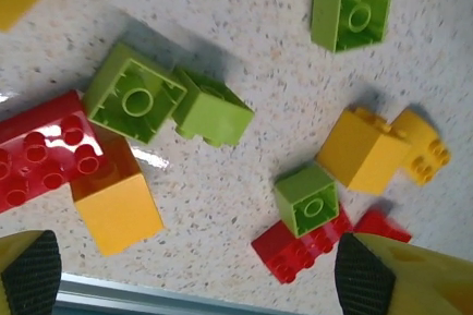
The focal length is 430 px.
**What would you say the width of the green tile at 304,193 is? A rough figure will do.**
Probably around 37 mm.

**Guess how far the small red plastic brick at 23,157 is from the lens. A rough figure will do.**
173 mm from the camera.

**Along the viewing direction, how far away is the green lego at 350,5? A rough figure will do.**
About 202 mm.

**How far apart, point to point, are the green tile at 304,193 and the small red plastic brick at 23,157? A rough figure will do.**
Around 158 mm.

